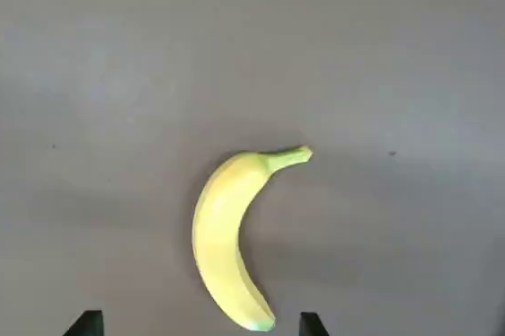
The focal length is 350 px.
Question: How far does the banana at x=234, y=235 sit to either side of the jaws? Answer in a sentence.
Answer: Compared with the fingertips, the banana at x=234, y=235 sits off to the side by 1.7 cm to the right.

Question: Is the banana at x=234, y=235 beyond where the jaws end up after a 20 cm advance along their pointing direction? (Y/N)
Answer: N

